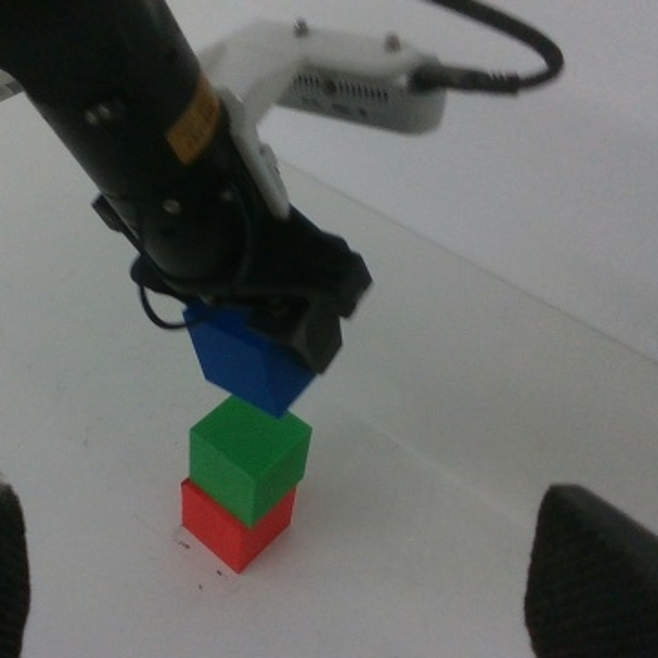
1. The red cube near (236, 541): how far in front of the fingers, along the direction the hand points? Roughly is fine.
about 32 centimeters
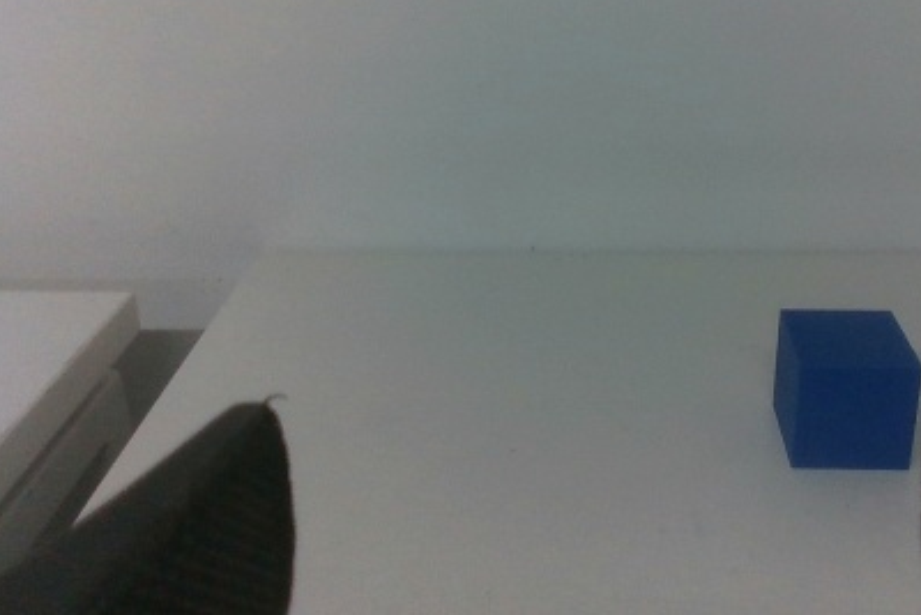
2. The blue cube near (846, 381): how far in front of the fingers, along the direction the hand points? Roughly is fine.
about 28 centimeters
